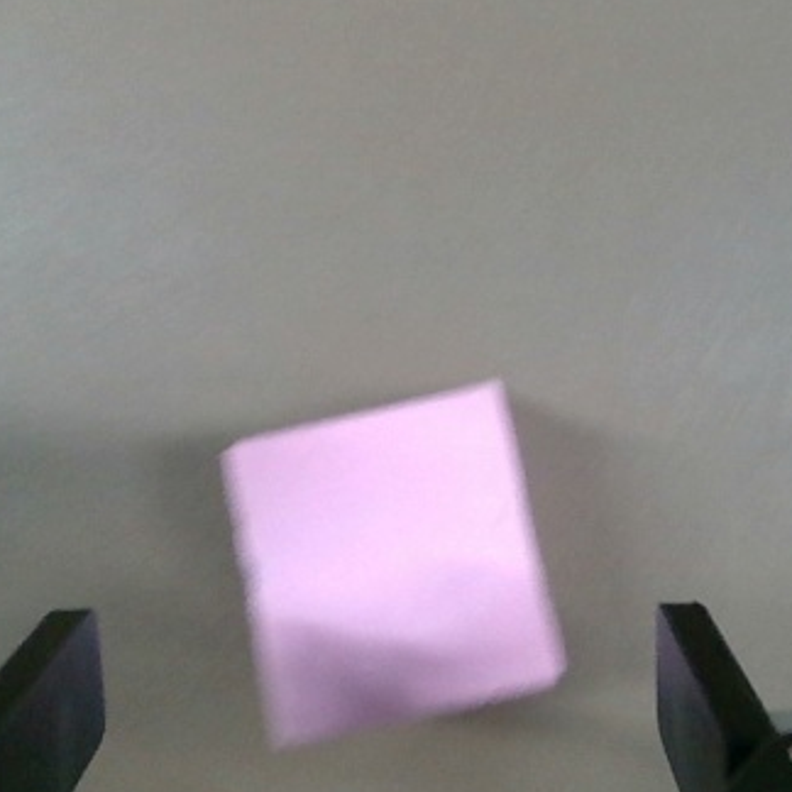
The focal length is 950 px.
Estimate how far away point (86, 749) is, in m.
0.143
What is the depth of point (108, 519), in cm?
26.2
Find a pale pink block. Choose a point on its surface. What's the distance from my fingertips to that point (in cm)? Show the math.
Where the fingertips would meet: at (380, 622), depth: about 16.4 cm
Pale pink block: at (385, 531), depth: about 19.8 cm
Forward = object depth - fingertip depth = 19.8 - 16.4 = 3.4 cm
Right of the fingertips: about -0.1 cm
Down from the fingertips: about -0.6 cm
Straight-line distance = sqrt(forward^2 + right^2 + down^2) = sqrt(3.4^2 + (-0.1)^2 + (-0.6)^2) = 3.5 cm
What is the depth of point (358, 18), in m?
0.279
